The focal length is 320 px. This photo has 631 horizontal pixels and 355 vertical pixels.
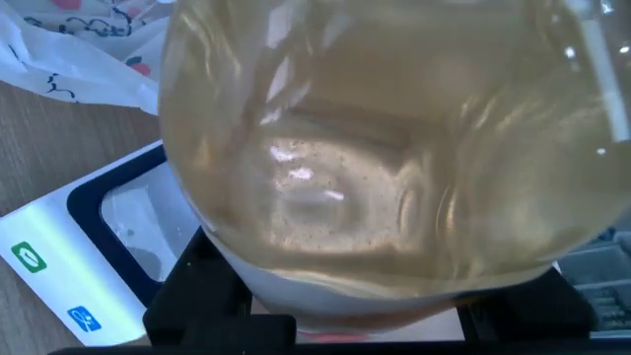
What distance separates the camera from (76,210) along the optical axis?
0.17 meters

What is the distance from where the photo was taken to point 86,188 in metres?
0.18

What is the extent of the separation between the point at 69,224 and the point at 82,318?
60 mm

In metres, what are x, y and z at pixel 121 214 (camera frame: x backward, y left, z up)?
(-0.186, 0.112, -0.023)

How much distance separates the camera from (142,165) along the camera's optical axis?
0.20m

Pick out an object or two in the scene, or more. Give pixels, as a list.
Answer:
- jar (394, 147)

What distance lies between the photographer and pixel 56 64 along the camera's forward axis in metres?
0.18

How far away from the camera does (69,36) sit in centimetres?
18.5

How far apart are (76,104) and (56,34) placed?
3.06 inches

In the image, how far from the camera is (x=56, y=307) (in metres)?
0.19

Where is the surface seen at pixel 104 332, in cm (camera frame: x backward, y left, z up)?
(-18.5, 12.2, -9.2)

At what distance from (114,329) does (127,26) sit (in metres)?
0.26

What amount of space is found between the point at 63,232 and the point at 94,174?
0.04 m

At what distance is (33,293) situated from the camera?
195 millimetres

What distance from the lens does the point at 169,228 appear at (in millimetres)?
202
